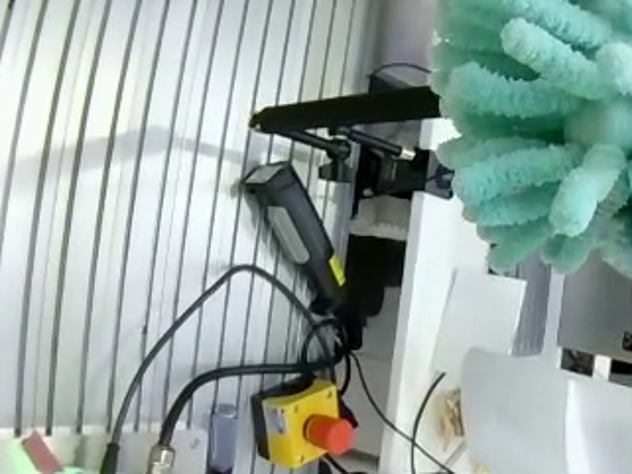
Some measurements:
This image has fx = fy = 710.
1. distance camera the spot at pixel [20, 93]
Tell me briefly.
Estimated at 16.9 inches.
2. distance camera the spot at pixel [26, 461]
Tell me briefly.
Estimated at 17.2 inches.
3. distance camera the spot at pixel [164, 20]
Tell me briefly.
Estimated at 19.7 inches.
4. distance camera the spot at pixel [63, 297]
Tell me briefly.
Estimated at 18.0 inches.
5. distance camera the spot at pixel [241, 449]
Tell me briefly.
Estimated at 22.5 inches.
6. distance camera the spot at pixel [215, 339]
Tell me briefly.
Estimated at 21.5 inches.
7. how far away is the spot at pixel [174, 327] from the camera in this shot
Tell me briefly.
19.8 inches, roughly.
